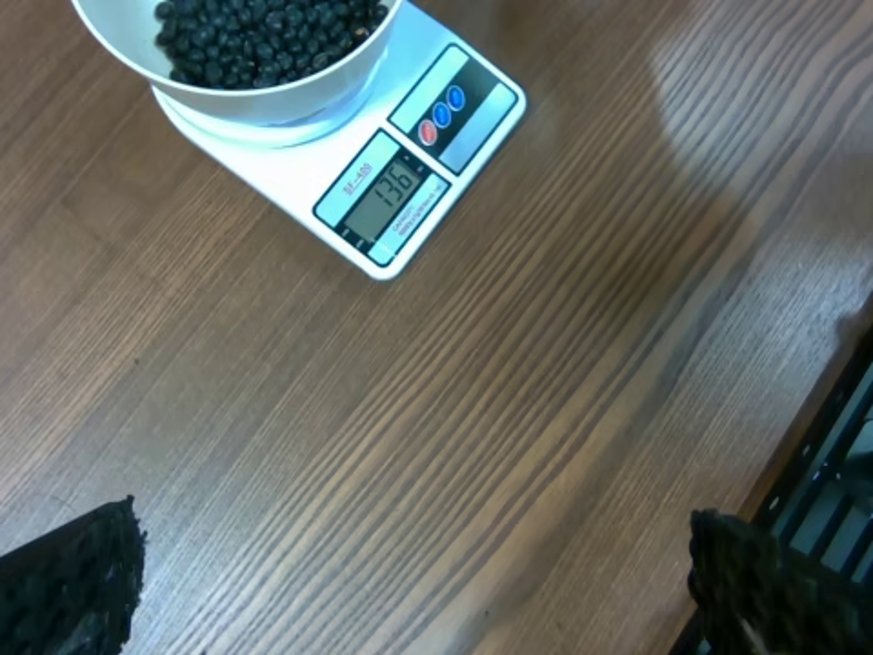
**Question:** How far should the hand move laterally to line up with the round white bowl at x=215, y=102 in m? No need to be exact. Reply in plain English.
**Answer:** The left/right gap between the gripper fingers and the round white bowl at x=215, y=102 measures 0.10 metres left.

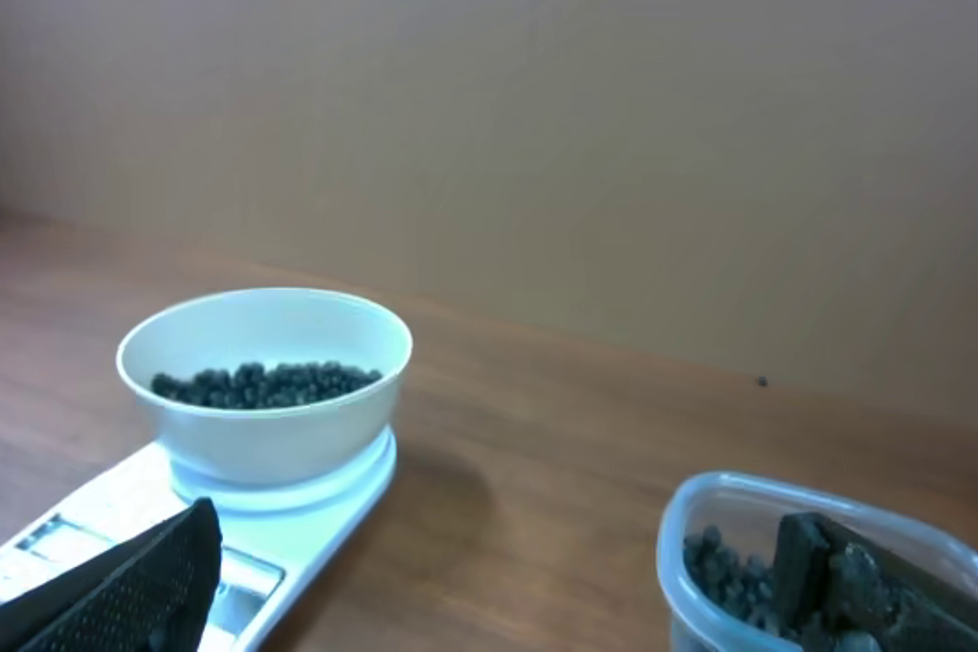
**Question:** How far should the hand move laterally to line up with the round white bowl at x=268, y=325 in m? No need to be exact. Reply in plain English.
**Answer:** The left/right gap between the gripper fingers and the round white bowl at x=268, y=325 measures 0.18 metres left.

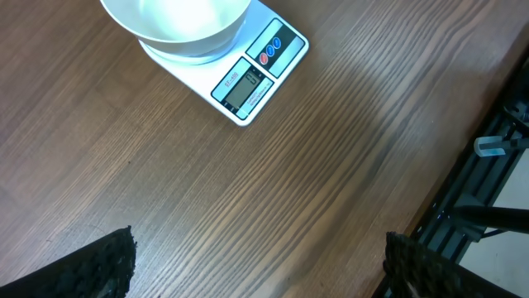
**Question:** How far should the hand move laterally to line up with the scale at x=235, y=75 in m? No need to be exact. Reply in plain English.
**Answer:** The left/right gap between the gripper fingers and the scale at x=235, y=75 measures 0.04 metres left.

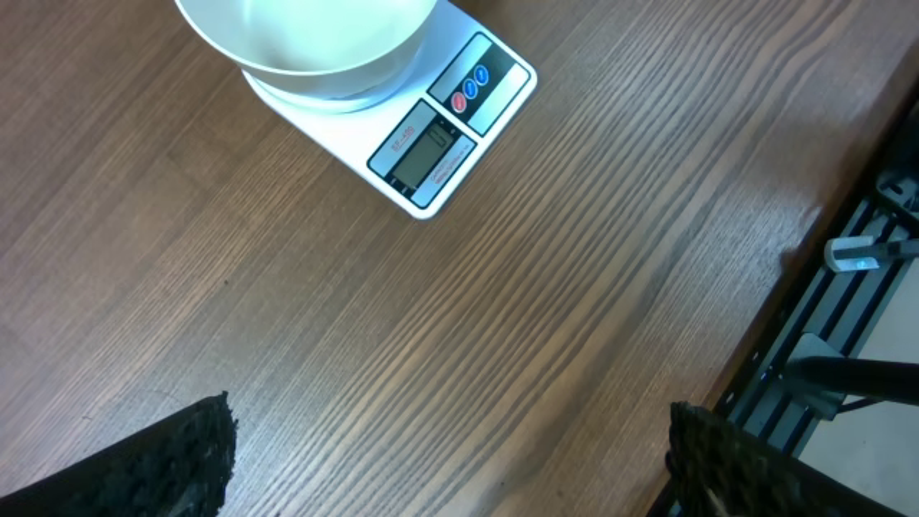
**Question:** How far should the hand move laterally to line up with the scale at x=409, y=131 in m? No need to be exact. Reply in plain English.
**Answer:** The left/right gap between the gripper fingers and the scale at x=409, y=131 measures 0.04 metres left.

